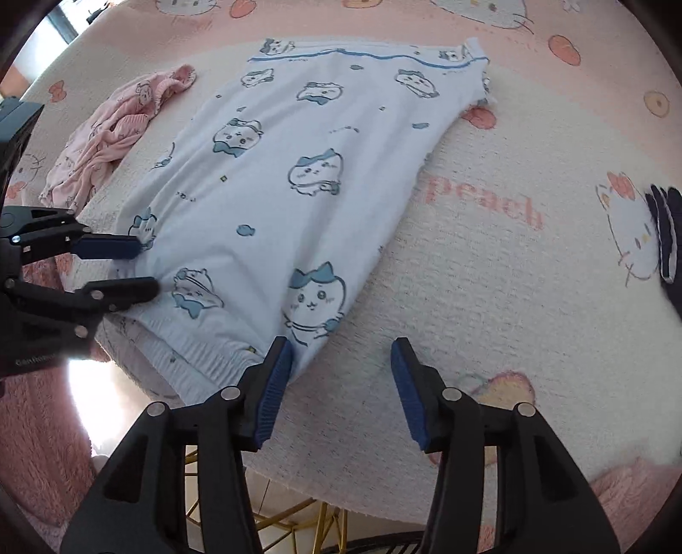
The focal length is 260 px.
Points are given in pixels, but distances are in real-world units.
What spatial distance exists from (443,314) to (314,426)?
85 millimetres

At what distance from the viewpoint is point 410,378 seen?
0.086 meters

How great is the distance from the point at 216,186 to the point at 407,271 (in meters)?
0.129

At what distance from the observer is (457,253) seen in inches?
5.19

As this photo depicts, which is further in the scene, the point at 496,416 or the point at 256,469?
the point at 256,469

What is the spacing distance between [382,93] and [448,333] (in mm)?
179

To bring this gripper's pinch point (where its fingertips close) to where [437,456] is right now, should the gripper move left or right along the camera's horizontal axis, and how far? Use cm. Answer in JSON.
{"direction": "right", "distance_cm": 4.7}

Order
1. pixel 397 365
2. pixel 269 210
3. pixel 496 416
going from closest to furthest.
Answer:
1. pixel 496 416
2. pixel 397 365
3. pixel 269 210

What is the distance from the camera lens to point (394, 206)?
13.5 centimetres

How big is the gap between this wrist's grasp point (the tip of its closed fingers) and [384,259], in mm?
54

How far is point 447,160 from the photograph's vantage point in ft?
0.501

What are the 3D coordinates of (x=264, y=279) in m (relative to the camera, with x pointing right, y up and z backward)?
(-0.037, 0.001, -0.128)

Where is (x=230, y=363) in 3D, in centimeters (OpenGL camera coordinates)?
(-5.4, -4.0, -11.8)

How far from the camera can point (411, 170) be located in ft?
0.466

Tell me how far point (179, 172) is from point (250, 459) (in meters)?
0.196

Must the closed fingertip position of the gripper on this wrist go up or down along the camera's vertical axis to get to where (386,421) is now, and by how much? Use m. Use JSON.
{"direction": "down", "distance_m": 0.031}

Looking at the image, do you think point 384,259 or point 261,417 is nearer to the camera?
point 261,417

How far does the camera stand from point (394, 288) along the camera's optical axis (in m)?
0.130

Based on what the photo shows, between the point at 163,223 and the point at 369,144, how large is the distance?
0.478 feet

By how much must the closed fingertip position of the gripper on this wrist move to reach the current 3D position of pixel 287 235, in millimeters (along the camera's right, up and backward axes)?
(-28, 60, -2)

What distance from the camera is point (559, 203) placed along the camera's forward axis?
0.136m

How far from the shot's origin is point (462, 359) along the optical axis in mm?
115

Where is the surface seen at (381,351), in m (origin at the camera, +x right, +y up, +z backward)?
(0.020, -0.034, -0.123)

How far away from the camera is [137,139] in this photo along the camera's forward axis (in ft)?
0.688

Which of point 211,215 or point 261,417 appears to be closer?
point 261,417

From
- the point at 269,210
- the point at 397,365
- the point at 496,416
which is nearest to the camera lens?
the point at 496,416
